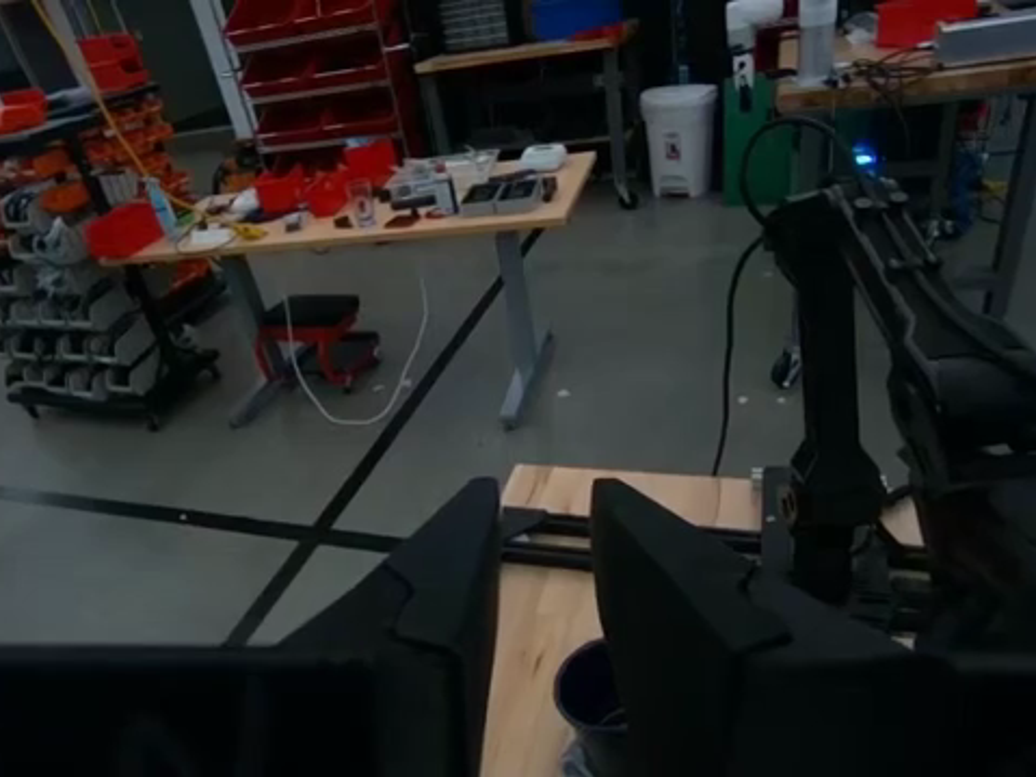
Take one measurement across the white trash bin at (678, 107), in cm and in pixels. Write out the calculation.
Real span ≈ 68.7 cm
Edge pixels: (679, 87), (679, 193)
Span in pixels = 193 − 87 = 106 px
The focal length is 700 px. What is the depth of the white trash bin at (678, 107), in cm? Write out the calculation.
Depth = focal length × real span ÷ span in pixels = 700 × 68.7 ÷ 106 = 453.7 cm
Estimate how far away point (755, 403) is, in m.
2.681
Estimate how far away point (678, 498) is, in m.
0.919
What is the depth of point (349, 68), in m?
5.366
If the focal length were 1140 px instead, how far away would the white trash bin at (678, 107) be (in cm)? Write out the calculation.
Depth = focal length × real span ÷ span in pixels = 1140 × 68.7 ÷ 106 = 738.8 cm
